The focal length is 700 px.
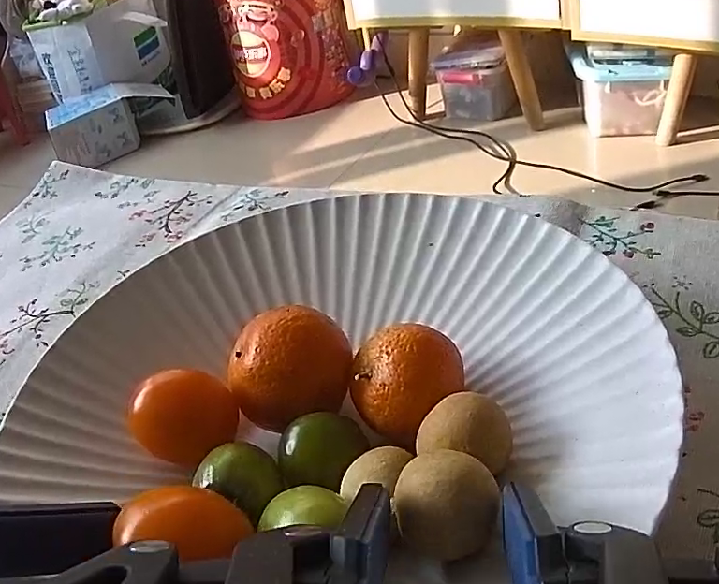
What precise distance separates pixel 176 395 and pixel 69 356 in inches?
2.37

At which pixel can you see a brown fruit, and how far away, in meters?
[447, 504], 0.155 meters

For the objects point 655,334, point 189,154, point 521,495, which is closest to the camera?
point 521,495

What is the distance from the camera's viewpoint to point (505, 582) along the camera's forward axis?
0.148 meters

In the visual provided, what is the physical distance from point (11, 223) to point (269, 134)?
922mm

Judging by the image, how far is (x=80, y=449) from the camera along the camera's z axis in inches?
8.36

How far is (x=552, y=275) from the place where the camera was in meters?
0.226

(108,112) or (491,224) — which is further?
(108,112)

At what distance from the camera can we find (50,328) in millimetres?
321

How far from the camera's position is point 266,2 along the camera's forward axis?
4.041ft

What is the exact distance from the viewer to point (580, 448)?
175 millimetres

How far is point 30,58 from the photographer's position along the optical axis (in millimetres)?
1598

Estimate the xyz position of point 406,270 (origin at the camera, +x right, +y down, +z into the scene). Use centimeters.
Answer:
(1.7, -0.8, 25.9)

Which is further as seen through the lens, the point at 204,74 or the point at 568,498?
the point at 204,74

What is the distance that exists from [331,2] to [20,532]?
1.304 meters

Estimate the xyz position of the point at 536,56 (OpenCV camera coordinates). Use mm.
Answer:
(288, -399, 1099)

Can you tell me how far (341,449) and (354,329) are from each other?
0.218ft

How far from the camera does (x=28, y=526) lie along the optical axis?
154 mm
